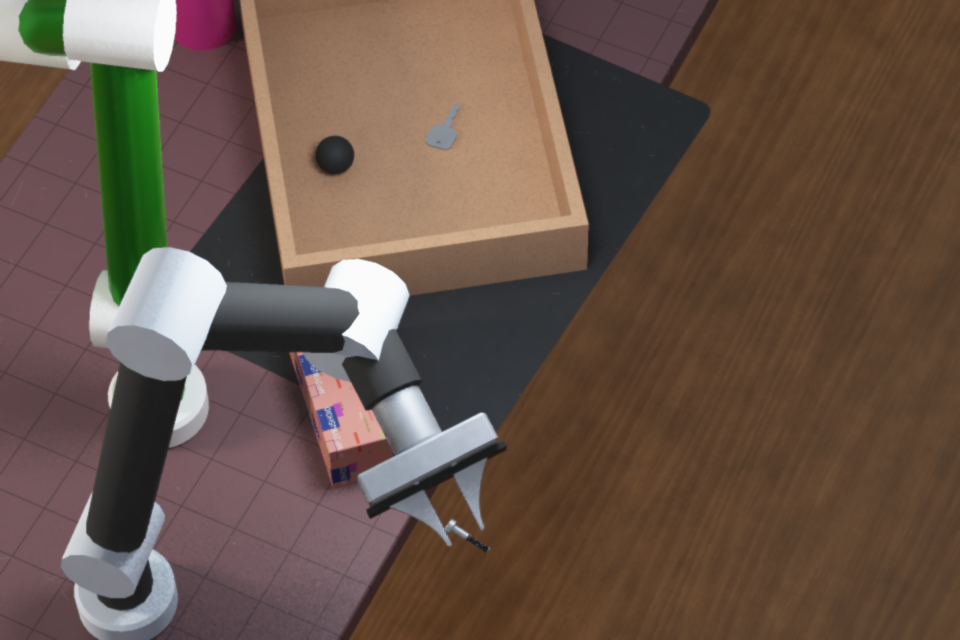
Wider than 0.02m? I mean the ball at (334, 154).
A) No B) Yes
B)
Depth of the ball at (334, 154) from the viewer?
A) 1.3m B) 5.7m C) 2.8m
C)
